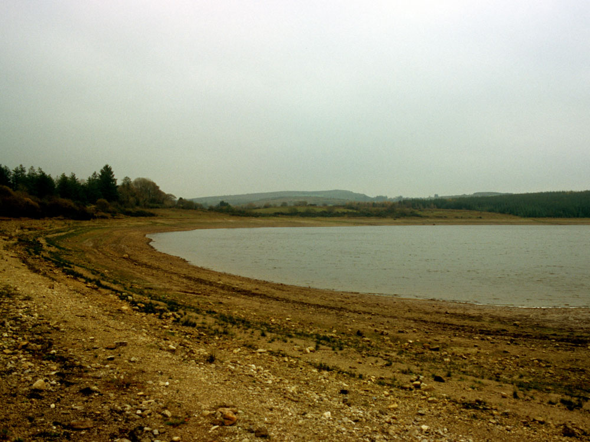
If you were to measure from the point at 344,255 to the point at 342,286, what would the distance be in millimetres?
14518

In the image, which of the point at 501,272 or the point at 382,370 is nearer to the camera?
the point at 382,370

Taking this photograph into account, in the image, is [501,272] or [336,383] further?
[501,272]

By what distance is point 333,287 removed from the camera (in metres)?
19.2

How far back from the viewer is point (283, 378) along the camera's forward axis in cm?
629

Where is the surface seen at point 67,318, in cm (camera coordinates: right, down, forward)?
(-460, 198, 729)

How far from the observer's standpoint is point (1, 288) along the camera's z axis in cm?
846

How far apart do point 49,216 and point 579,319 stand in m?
50.3

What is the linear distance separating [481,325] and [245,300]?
27.5 ft

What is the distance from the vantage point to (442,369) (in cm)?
771

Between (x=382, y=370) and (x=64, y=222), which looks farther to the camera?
(x=64, y=222)

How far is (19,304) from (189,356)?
394cm

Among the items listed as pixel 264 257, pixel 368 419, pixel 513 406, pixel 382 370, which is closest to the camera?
pixel 368 419

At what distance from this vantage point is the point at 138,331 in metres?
7.57

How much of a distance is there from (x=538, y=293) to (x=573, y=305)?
8.83 ft

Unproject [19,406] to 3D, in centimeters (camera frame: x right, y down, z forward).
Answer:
(-313, 211, 408)

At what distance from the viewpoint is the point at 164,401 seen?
4770 millimetres

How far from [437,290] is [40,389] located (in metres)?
18.1

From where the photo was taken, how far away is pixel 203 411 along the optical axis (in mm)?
4688

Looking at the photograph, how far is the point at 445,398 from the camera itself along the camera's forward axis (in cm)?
612

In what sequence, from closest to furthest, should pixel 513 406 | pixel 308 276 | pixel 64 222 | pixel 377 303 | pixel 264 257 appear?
1. pixel 513 406
2. pixel 377 303
3. pixel 308 276
4. pixel 264 257
5. pixel 64 222

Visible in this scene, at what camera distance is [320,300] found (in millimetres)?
14969

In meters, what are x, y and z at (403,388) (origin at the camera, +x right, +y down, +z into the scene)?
(1.94, 2.99, 6.41)
